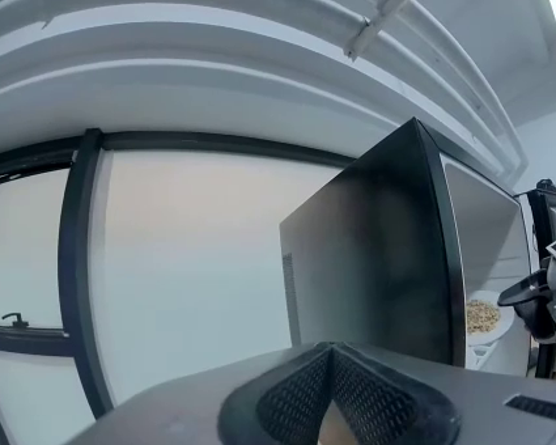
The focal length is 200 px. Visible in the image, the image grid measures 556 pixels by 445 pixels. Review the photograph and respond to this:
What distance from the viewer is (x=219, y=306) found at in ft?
2.590

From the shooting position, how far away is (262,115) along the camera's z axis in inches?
34.09

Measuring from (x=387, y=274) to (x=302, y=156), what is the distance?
103.5 centimetres

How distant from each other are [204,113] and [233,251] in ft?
2.011

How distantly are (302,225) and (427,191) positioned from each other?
0.208 m

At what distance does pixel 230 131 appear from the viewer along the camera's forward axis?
0.954 meters

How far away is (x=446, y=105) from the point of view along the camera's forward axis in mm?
860

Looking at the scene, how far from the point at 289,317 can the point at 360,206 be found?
29.8 centimetres

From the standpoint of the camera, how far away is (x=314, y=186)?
1.080 meters

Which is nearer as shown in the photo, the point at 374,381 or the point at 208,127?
the point at 374,381

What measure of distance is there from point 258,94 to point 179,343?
1.035m

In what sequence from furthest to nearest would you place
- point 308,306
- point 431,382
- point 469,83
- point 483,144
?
point 483,144 → point 469,83 → point 308,306 → point 431,382

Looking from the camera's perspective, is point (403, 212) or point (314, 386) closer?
point (314, 386)

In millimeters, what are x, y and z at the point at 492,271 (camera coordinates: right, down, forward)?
(456, 96, 261)

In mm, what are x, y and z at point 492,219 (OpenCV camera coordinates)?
(448, -23, 269)

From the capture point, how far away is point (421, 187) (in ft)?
0.363

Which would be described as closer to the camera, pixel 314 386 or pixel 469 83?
pixel 314 386

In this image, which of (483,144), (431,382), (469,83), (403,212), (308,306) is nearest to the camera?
(431,382)

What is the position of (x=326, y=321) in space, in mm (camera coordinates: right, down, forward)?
(59, 129, 233)

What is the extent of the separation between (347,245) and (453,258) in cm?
10.7

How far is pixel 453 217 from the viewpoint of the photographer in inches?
4.01

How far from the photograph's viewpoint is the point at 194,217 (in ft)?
2.858

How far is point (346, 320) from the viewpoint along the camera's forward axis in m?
0.189
